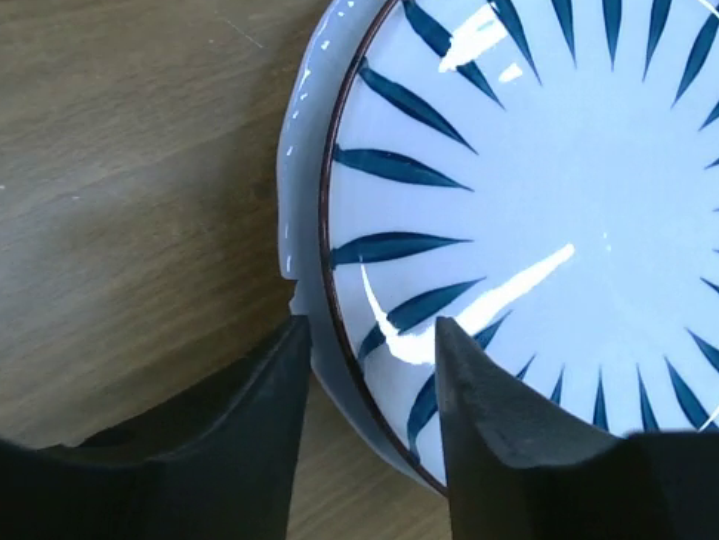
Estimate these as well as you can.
<question>Give a pixel on the striped plate, and its distance along the optical axis in millimetres. If something is missing from the image, reply "skip".</question>
<answer>(x=577, y=191), 190 millimeters</answer>
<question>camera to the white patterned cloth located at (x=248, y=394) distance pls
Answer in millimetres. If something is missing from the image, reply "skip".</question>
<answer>skip</answer>
